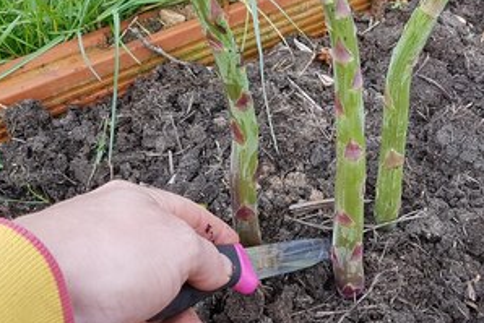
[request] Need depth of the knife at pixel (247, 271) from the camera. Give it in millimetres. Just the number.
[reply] 584
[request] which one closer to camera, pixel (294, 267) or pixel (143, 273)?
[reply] pixel (143, 273)
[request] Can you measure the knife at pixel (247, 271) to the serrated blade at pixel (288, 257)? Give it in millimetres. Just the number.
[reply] 50
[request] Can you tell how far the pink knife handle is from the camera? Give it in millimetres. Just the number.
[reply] 570
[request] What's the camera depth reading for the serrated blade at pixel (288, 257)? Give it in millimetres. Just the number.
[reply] 631
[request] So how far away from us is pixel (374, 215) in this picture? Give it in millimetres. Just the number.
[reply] 669
